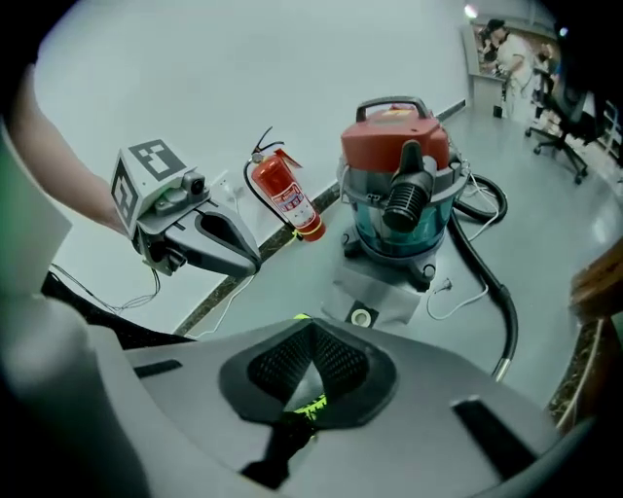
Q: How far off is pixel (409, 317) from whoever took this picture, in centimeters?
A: 38.1 centimeters from the camera.
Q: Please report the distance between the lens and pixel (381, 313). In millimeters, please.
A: Maybe 421 millimeters.
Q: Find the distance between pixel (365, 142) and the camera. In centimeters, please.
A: Maybe 20.4 centimeters.
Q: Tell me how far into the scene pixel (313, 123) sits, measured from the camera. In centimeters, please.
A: About 50.2 centimeters.
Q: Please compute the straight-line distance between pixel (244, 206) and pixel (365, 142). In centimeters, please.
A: They're about 53.3 centimeters apart.
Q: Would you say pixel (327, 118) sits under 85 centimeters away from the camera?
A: yes
